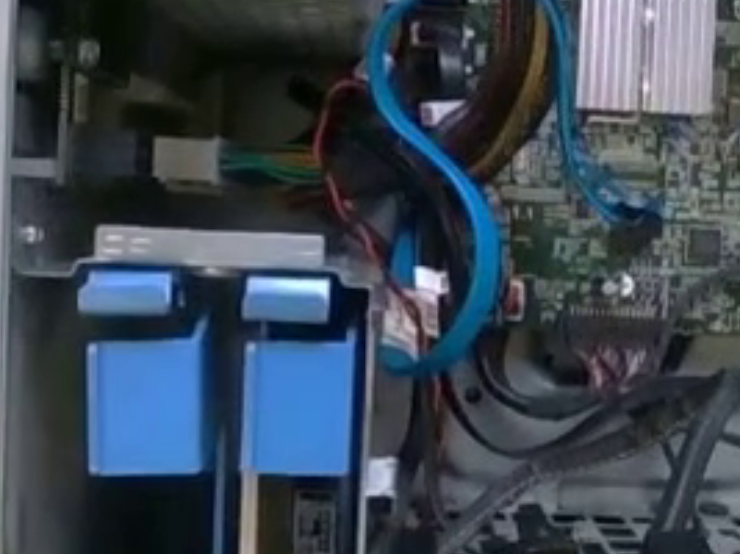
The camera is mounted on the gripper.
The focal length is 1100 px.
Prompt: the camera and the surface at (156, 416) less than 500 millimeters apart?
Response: Yes.

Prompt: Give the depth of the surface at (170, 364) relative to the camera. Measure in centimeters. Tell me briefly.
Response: Looking through the camera, the surface at (170, 364) is about 21.7 centimeters away.

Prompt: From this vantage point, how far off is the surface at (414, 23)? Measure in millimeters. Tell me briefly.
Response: The surface at (414, 23) appears at a camera distance of 331 millimeters.

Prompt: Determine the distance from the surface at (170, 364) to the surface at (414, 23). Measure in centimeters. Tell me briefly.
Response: The straight-line distance between the surface at (170, 364) and the surface at (414, 23) is 15.7 centimeters.

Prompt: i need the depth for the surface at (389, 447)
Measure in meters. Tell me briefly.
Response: The distance from the camera to the surface at (389, 447) is 0.293 meters.

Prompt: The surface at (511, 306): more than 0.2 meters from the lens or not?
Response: Yes.

